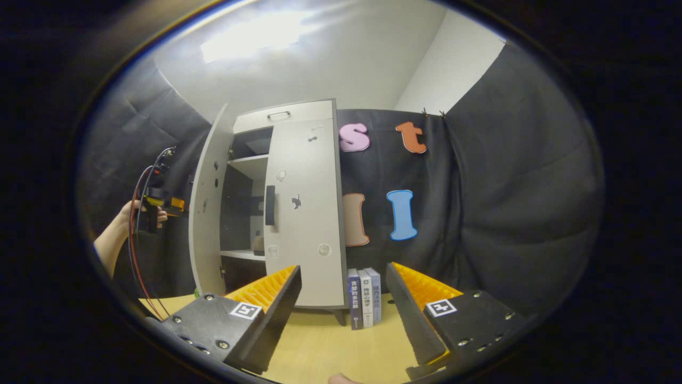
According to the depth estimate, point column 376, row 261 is 86.1 centimetres from the camera.
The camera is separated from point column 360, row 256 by 86.6 centimetres.
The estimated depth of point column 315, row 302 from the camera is 44.7 centimetres.
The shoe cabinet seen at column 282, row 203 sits 55.0 centimetres from the camera.
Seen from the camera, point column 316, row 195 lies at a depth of 56.1 centimetres.
